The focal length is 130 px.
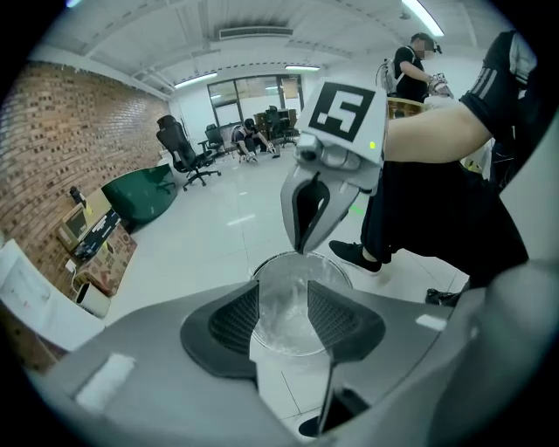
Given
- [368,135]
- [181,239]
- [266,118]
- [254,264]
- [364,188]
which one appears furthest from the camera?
[266,118]

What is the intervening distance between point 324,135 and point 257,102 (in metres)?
5.21

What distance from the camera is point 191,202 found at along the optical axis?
4.736ft

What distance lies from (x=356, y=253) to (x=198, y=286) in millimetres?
821

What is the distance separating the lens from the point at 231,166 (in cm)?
255.1

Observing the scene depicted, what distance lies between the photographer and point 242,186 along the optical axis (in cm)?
157.5

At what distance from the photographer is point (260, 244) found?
79.2 cm

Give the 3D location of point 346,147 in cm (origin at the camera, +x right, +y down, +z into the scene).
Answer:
(5.5, -6.3, 10.0)

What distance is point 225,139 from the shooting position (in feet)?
12.58

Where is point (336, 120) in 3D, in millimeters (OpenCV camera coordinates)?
(48, -88, 97)

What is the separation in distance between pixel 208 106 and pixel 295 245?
5.22 meters

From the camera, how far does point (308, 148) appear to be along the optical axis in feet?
0.40

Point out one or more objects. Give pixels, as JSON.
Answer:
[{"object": "clear bag", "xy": [288, 326]}]

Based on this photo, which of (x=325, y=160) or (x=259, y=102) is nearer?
(x=325, y=160)

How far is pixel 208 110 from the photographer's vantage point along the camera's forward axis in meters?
3.17

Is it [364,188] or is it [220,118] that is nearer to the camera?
[364,188]

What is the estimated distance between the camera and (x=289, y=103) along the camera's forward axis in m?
3.79

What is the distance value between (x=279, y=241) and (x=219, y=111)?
16.008 feet
